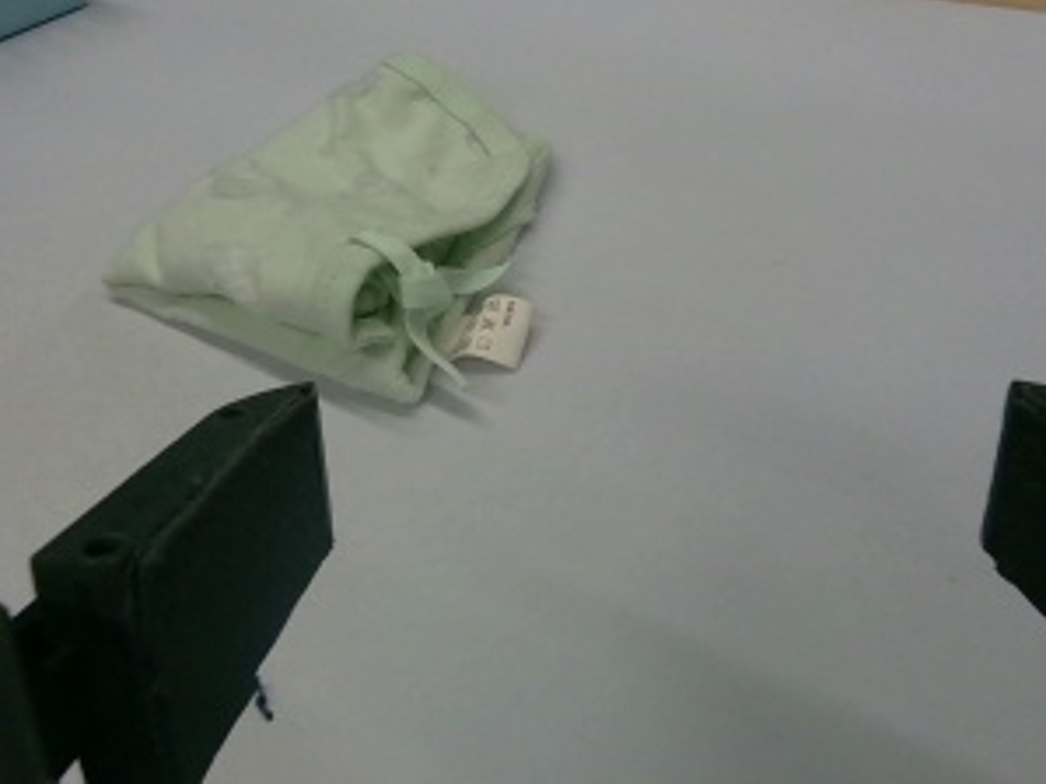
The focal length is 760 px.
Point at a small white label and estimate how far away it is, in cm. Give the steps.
Pixel: (498, 330)
Edges: (471, 322), (527, 341)
Apparent span = sqrt((527 - 471)^2 + (341 - 322)^2) = 59 px
Real span ≈ 1.6 cm
Distance from the camera = focal length * real span / apparent span = 760 * 1.6 / 59 = 20.6 cm
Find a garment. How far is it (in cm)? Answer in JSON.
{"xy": [323, 236], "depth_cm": 19.0}
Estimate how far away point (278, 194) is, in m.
0.22
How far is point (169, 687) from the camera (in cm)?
6.2
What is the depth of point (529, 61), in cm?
32.5
